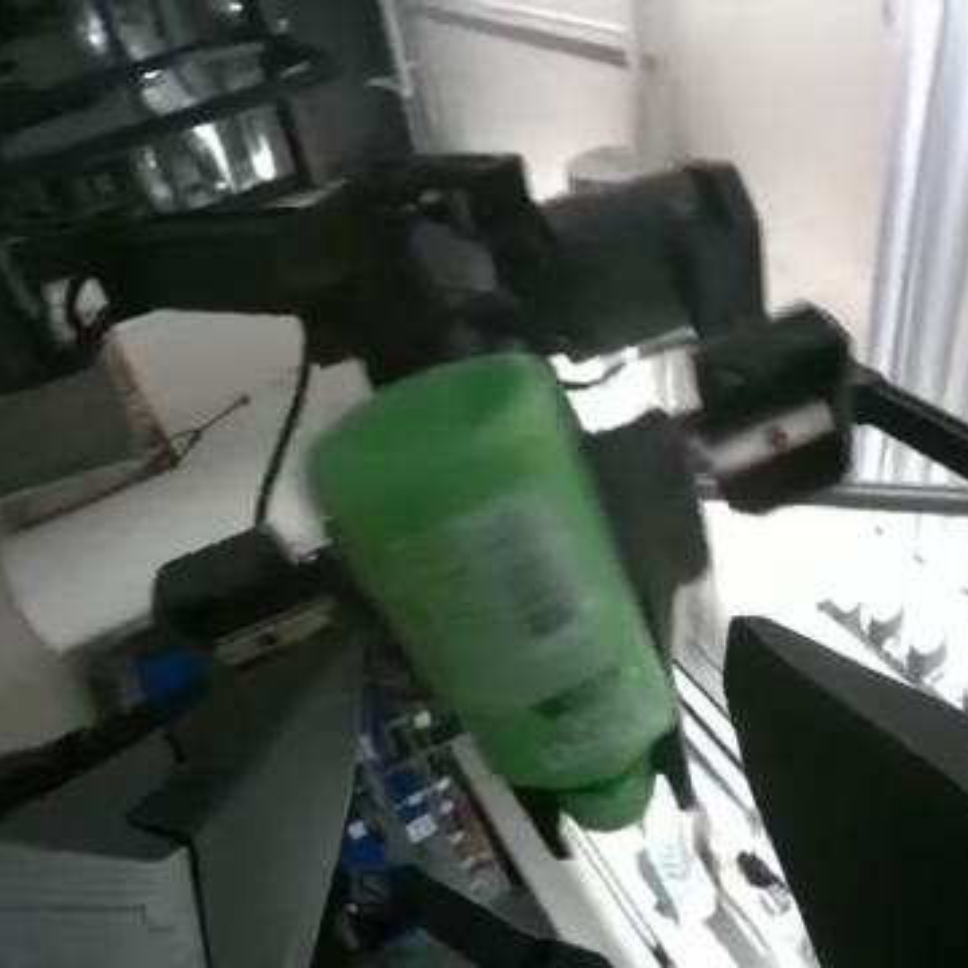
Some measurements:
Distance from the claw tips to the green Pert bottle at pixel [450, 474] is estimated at 0.026 m.
